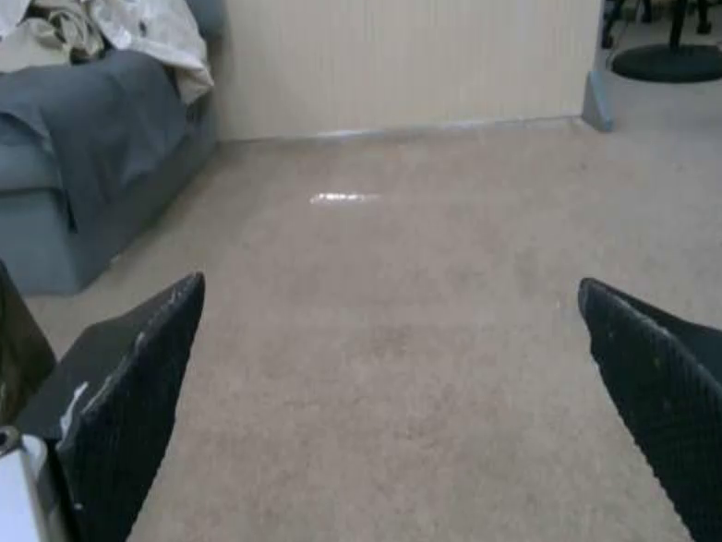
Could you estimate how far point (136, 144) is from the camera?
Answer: Somewhere near 933 mm.
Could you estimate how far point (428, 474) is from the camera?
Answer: Somewhere near 504 mm.
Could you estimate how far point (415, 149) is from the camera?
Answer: Somewhere near 1314 mm.
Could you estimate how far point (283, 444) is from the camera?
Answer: Somewhere near 536 mm.
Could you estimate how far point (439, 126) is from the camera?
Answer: Somewhere near 1444 mm.
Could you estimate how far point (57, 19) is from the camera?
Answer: Somewhere near 985 mm.
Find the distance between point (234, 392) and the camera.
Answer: Estimated at 607 mm.
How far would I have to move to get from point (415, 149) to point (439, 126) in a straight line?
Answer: approx 175 mm
